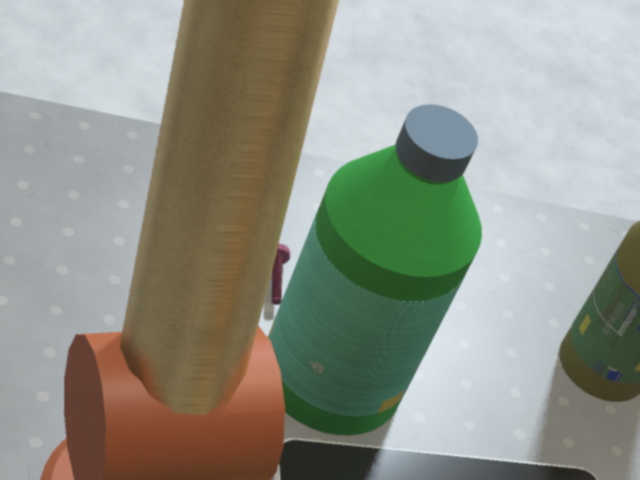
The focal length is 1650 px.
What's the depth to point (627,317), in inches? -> 29.5 inches
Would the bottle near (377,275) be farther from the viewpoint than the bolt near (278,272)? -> No
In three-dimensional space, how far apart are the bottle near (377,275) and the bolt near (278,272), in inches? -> 5.0 inches
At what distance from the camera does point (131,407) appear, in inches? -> 22.3 inches
